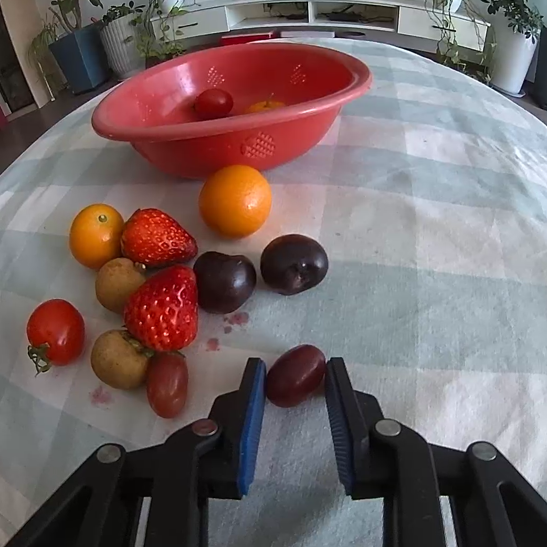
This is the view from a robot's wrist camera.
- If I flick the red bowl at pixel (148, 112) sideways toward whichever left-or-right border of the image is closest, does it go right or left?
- Left
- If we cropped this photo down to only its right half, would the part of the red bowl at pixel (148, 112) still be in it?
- No
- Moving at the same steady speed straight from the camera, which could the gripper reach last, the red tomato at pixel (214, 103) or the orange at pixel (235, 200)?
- The red tomato
